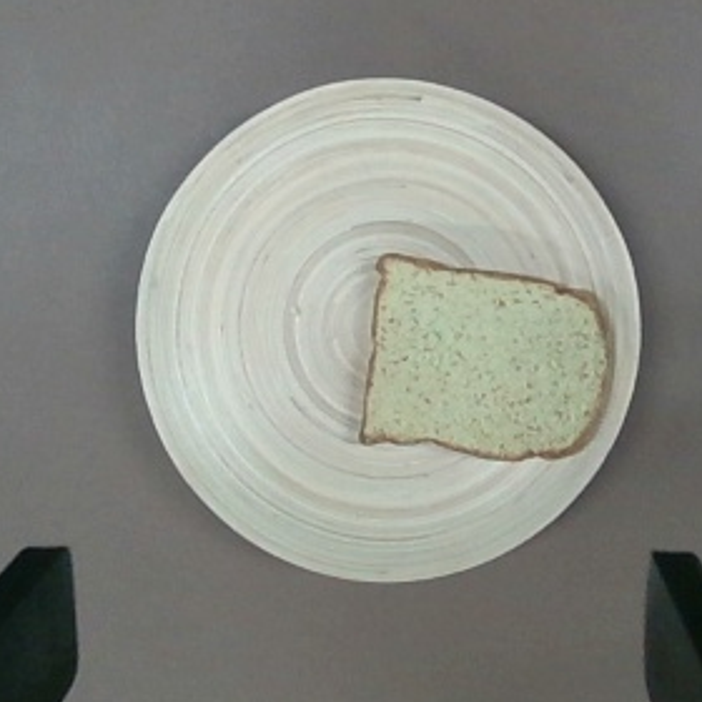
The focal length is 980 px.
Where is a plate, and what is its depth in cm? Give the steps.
Position in the image: (349, 174)
Endpoints: (136, 330), (638, 330)
Apparent size = 638 − 136 = 502 px
Actual size ≈ 30.5 cm
Depth = focal length × actual size ÷ apparent size = 980 × 30.5 ÷ 502 = 59.5 cm
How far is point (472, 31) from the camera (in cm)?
62.1
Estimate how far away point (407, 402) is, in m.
0.592
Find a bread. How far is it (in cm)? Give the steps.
Position in the image: (490, 367)
Endpoints: (374, 348), (608, 377)
Apparent size = √((608 − 374)² + (377 − 348)²) = 236 px
Actual size ≈ 14.1 cm
Depth = focal length × actual size ÷ apparent size = 980 × 14.1 ÷ 236 = 58.6 cm
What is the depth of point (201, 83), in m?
0.620
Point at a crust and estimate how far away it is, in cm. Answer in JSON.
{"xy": [399, 256], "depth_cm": 59.9}
